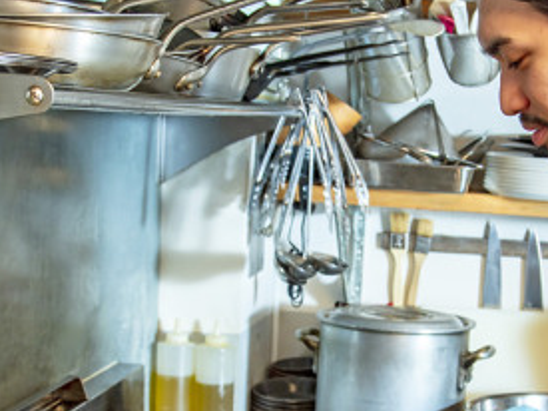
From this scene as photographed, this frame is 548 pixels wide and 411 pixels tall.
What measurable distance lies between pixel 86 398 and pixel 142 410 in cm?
32

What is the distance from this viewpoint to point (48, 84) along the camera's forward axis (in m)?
0.94

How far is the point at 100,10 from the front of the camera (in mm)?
1213

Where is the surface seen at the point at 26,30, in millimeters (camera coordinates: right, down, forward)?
(-225, -158, 1140)

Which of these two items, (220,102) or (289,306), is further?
(289,306)

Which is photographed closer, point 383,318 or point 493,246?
point 383,318

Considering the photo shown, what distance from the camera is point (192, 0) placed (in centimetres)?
175

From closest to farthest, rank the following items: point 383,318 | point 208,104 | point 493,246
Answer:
point 208,104 → point 383,318 → point 493,246

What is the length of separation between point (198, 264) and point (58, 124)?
2.01 ft

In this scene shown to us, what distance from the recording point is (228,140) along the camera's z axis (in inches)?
91.5

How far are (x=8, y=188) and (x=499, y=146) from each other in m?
1.17

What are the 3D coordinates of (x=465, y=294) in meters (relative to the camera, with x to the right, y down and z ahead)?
(0.43, 0.20, 2.71)

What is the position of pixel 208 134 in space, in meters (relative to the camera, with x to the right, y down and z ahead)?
(-0.13, -0.13, 2.35)

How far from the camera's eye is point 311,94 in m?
2.22

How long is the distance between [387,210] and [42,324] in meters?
1.06

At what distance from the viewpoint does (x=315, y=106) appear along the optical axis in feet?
7.17

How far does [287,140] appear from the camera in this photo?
7.31ft

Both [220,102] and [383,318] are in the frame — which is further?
[383,318]

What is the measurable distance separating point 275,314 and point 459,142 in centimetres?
57

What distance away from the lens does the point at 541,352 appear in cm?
266

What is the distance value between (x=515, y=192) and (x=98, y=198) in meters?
0.87

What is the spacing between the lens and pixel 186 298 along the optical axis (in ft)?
7.90

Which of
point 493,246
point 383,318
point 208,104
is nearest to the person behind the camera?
point 208,104
